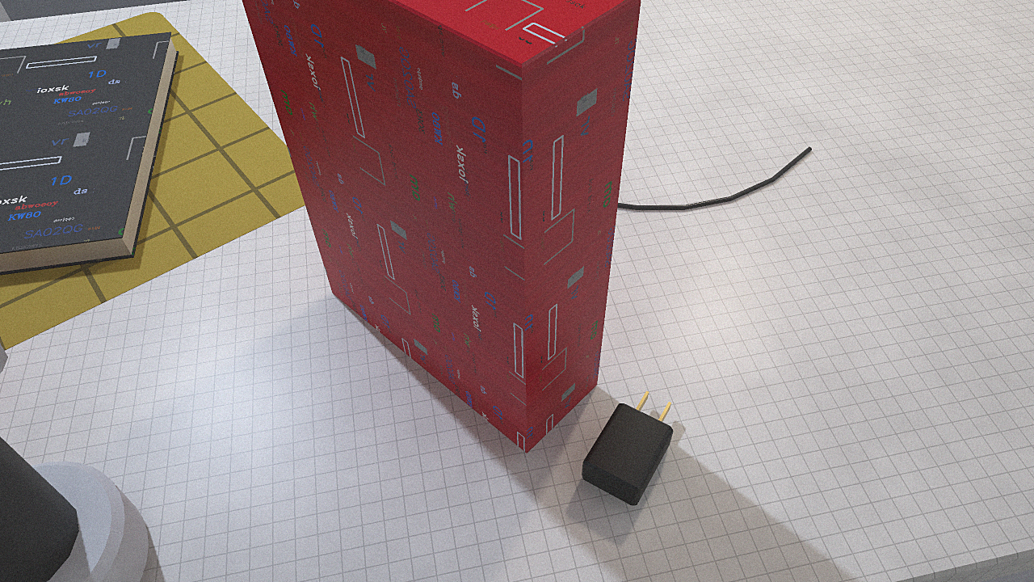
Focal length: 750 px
the plug at pixel [628, 452] observed depth:
0.364m
depth to the spot at [989, 480]:
0.371m
the spot at [644, 374] camera range:
0.416m
the spot at [7, 477] range from camera:
0.281m
measured depth of the spot at [640, 484]:
0.354m
closer one (the spot at [562, 512], the spot at [168, 136]):
the spot at [562, 512]
3D dist the spot at [7, 477] to the plug at pixel [628, 452]:
0.258m
distance from camera to the spot at [97, 227]:
0.473m
